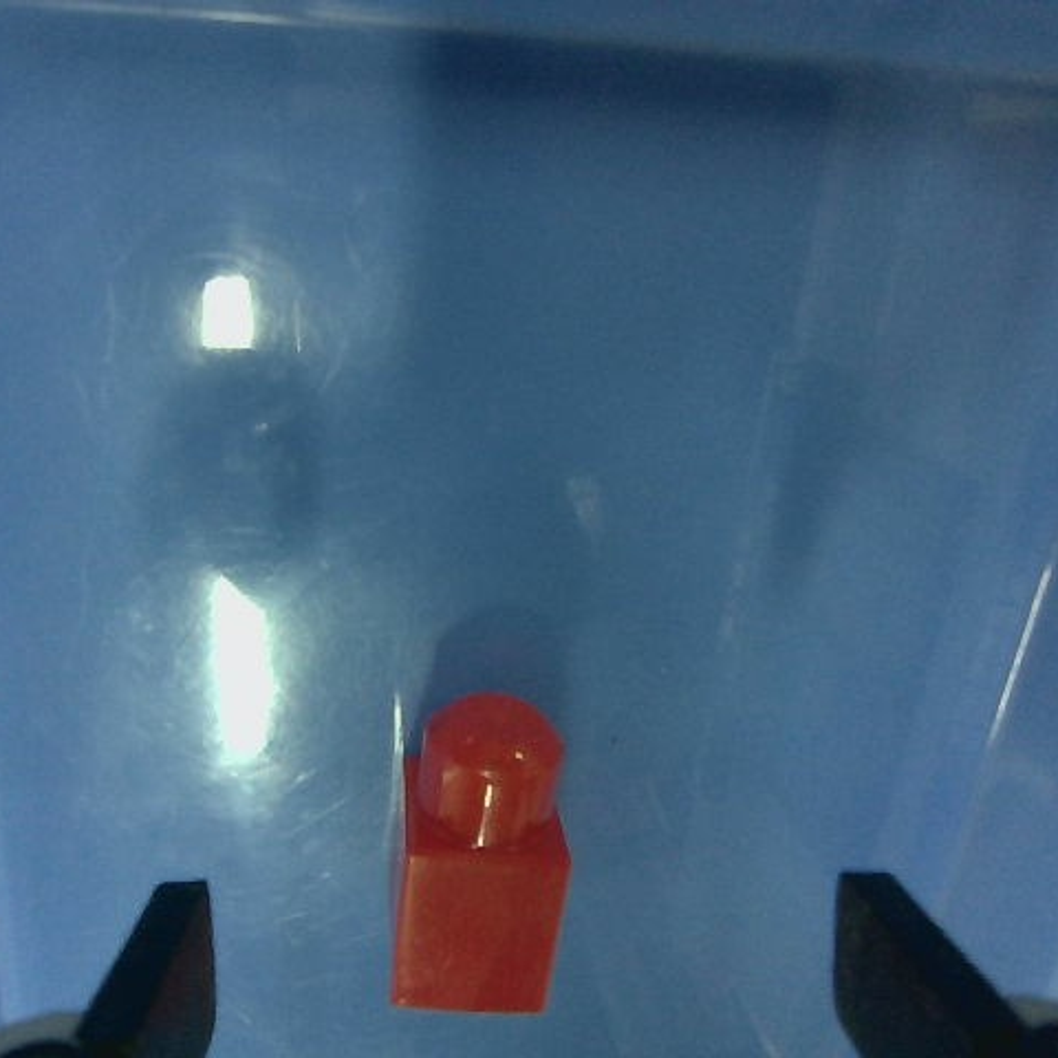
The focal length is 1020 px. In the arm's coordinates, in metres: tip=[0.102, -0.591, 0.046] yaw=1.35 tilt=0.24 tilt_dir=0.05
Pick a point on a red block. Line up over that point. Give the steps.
Red block: at (483, 891)
Where the gripper would land: (496, 797)
Gap right in the image ≈ -0.003 m
Gap up in the image ≈ -0.018 m
Image right, in the arm's axes = (cos(yaw), sin(yaw)) = (cos(1.35), sin(1.35)) = (0.219, 0.976)
Image up, in the arm's axes = (-sin(yaw), cos(yaw)) = (-0.976, 0.219)
Move = gap right · image right + gap up · image up = -0.003 · (0.219, 0.976) + (-0.018) · (-0.976, 0.219) = (0.017, -0.007) m
New position = tip + move = (0.102, -0.591) + (0.017, -0.007) = (0.119, -0.598) m
Length of the move = √(0.017² + (-0.007)²) = 0.018 m
Already lined up (within 0.02 m)? 0.018 < 0.02, so yes
